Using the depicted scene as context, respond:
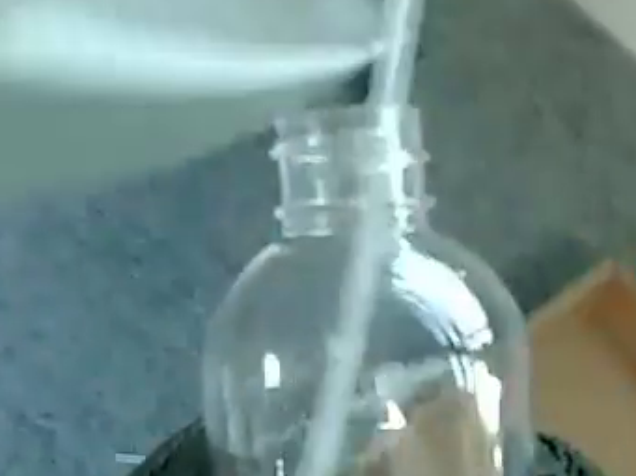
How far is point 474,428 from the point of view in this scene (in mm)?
109

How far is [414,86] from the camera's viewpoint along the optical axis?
0.45 m

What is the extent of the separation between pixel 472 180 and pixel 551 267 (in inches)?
2.39

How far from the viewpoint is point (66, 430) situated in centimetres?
35.2

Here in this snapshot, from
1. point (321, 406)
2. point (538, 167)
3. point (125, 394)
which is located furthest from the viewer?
point (538, 167)

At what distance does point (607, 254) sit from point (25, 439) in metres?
0.28

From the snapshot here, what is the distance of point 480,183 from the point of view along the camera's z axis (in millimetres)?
428

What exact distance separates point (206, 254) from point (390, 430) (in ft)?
0.96

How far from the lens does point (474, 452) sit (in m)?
0.11

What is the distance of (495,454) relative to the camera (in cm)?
10.9

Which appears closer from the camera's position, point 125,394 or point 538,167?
point 125,394

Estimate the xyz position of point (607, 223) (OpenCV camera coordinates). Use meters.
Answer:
(0.150, -0.008, 0.425)

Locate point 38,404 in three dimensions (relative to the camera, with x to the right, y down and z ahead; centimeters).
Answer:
(-11.4, 6.8, 35.6)

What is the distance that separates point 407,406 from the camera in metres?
0.11

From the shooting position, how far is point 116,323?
37.4 centimetres

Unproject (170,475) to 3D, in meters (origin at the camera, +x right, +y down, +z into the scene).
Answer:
(-0.019, 0.031, 0.111)

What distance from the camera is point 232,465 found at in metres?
0.11

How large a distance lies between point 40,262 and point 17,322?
2.9 centimetres

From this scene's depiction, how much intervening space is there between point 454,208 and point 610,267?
83 millimetres

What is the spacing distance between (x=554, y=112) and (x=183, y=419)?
0.26m

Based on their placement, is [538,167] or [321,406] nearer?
[321,406]

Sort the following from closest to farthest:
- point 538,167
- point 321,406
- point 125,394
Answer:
point 321,406 < point 125,394 < point 538,167
